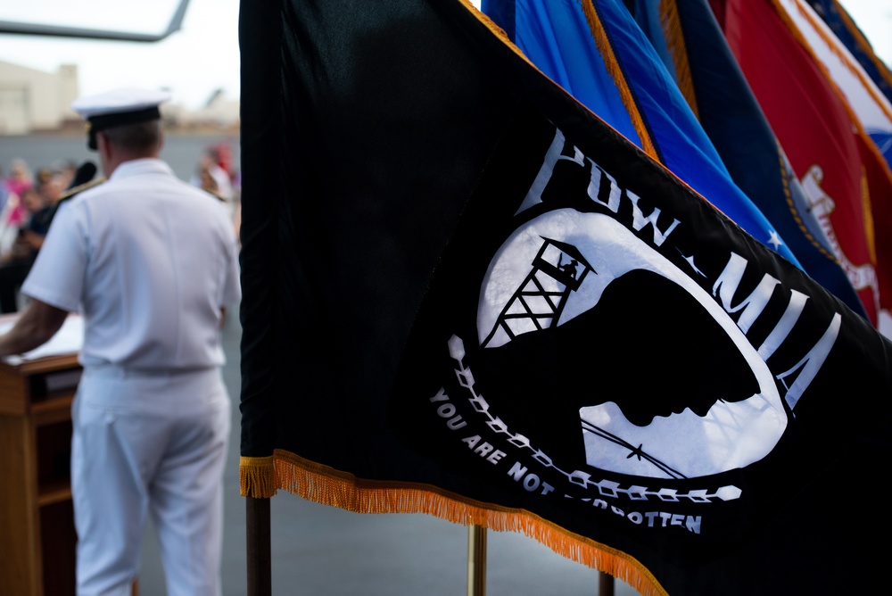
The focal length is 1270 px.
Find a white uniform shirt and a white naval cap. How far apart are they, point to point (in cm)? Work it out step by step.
White uniform shirt: at (142, 269), depth ~ 353.4 cm
White naval cap: at (119, 109), depth ~ 358.2 cm
Gap across the image ~ 46.0 cm
Depth gap = 358.2 - 353.4 = 4.8 cm
Distance = sqrt(gap across the image**2 + depth gap**2) = sqrt(46.0**2 + 4.8**2) = 46.2 cm
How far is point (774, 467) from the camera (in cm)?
242.5
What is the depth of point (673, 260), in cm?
242.3
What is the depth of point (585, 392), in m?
2.51
